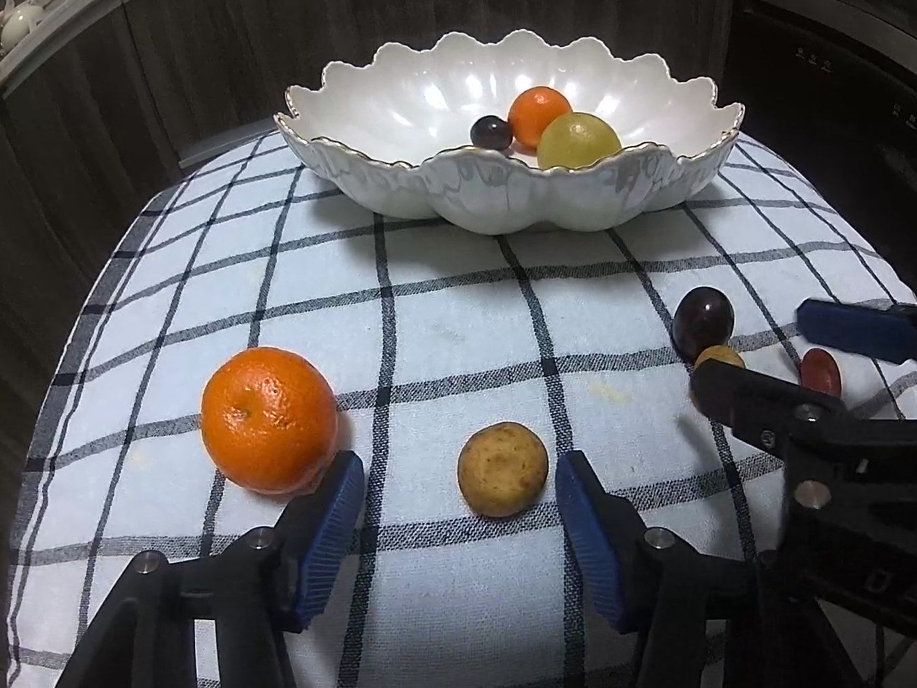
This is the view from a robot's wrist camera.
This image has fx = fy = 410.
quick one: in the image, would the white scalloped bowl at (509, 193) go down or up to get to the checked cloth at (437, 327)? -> Down
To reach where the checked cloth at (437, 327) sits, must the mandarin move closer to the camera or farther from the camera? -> Farther
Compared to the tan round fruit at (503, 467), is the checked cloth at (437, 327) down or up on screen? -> Up
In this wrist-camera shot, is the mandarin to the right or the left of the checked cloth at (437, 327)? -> Left
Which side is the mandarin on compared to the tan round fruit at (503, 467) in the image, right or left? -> Left
